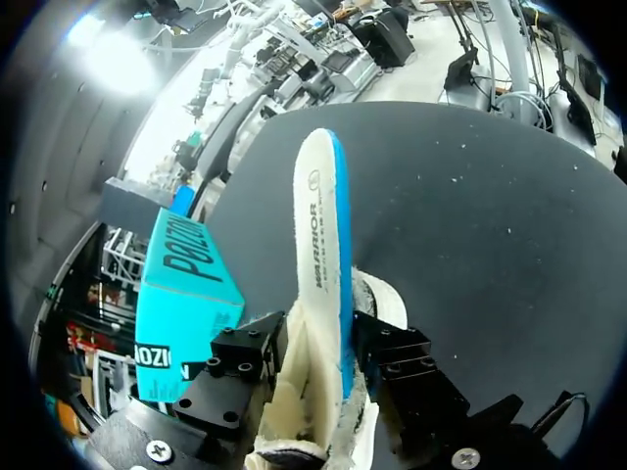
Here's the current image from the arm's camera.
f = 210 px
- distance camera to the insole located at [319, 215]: 11.4 cm
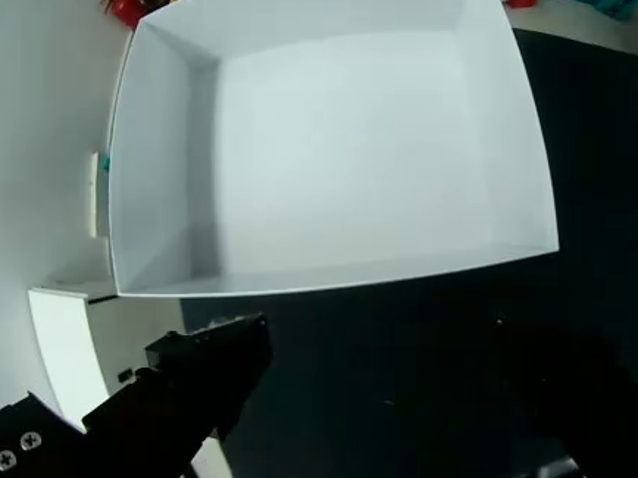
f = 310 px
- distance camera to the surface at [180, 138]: 36.8 cm
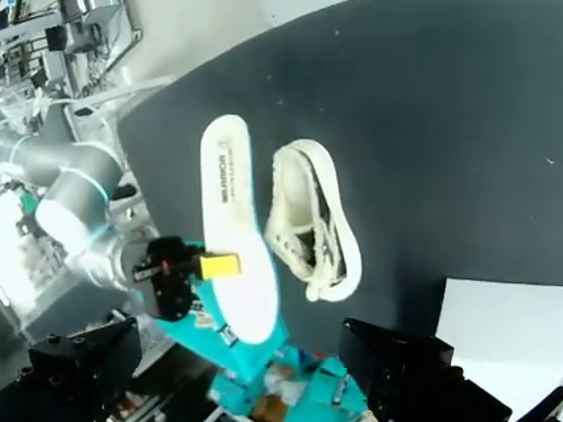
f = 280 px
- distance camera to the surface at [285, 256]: 40.2 cm
